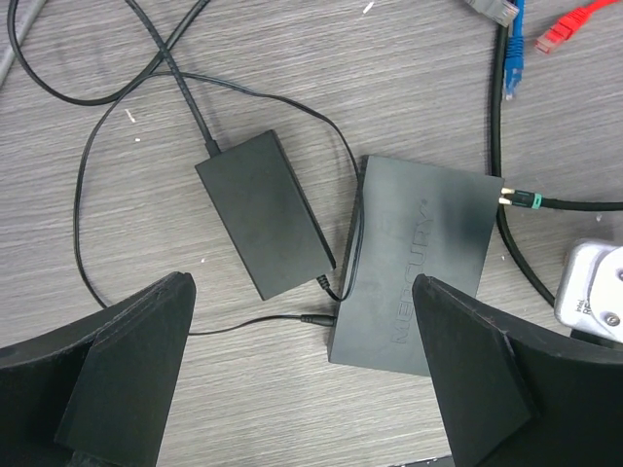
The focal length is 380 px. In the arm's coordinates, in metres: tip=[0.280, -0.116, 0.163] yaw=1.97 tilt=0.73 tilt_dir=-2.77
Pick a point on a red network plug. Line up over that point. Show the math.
Red network plug: pixel (574, 19)
Spot straight below the gripper: (302, 238)
Gap right in the picture ≈ 0.187 m
Gap up in the picture ≈ 0.148 m
Picture right, in the arm's axes = (cos(yaw), sin(yaw)) = (cos(1.97), sin(1.97)) = (-0.389, 0.921)
Picture up, in the arm's axes = (-sin(yaw), cos(yaw)) = (-0.921, -0.389)
Move = gap right * picture right + gap up * picture up = 0.187 * (-0.389, 0.921) + 0.148 * (-0.921, -0.389) = (-0.209, 0.115) m
Target = tip + move = (0.280, -0.116) + (-0.209, 0.115) = (0.071, -0.001) m
Length of the move = sqrt((-0.209)^2 + 0.115^2) = 0.239 m
Lined up before the move (within 0.02 m)? 0.239 >= 0.02, so no
